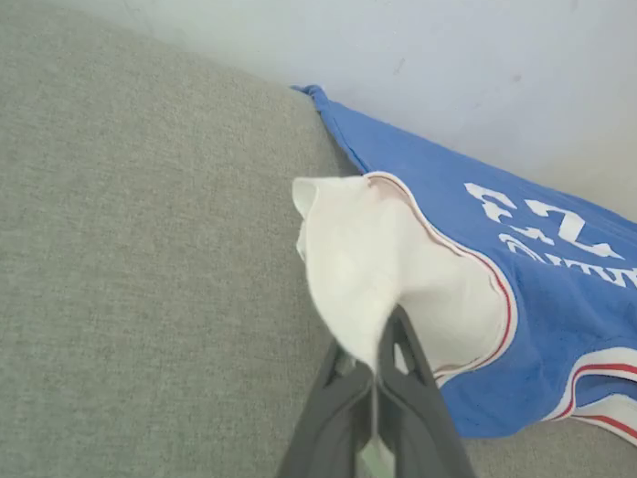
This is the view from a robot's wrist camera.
[INFO] the spot at pixel x=100, y=125 z-depth: 26 cm
[INFO] distance from camera to the spot at pixel x=506, y=413: 21 cm
[INFO] depth to the spot at pixel x=602, y=41: 43 cm
[INFO] the spot at pixel x=300, y=41 or the spot at pixel x=244, y=314 nearer camera: The spot at pixel x=244, y=314
